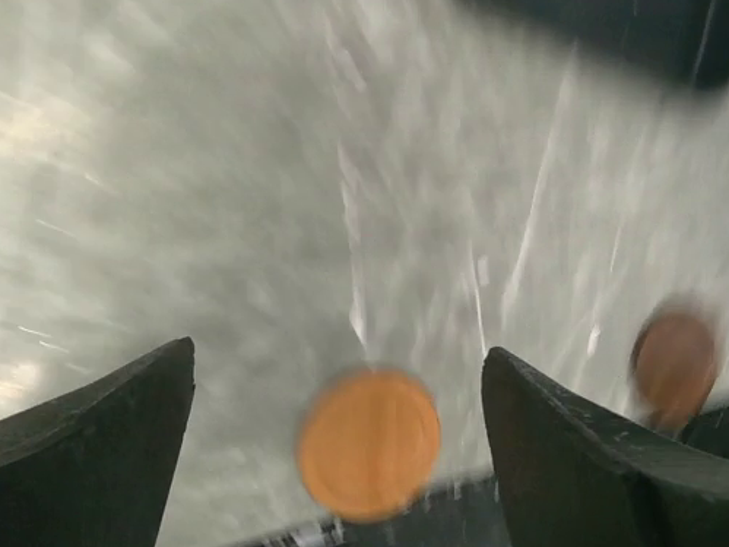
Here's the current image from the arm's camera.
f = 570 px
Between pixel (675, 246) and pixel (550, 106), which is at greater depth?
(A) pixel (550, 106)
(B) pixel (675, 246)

B

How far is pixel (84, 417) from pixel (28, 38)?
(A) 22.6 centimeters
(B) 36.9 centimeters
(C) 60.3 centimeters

A

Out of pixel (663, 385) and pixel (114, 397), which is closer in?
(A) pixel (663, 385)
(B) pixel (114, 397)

B

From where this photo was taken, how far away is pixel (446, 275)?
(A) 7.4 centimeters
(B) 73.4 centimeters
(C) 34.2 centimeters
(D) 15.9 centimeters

C

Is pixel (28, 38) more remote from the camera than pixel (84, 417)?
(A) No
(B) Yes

B

